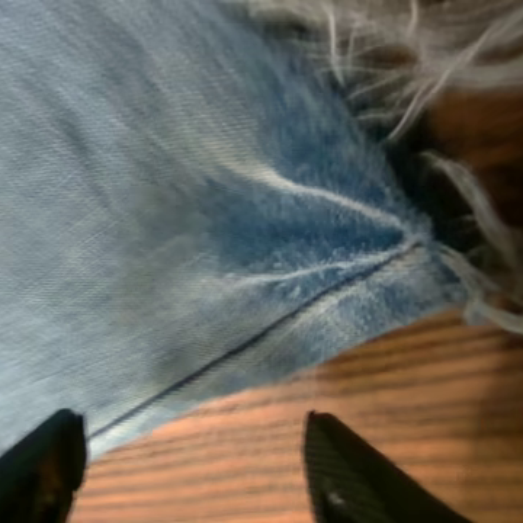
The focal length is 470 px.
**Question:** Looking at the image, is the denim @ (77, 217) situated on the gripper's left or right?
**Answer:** left

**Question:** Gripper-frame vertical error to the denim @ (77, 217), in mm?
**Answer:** 40 up

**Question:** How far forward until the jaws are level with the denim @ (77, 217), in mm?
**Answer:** 17

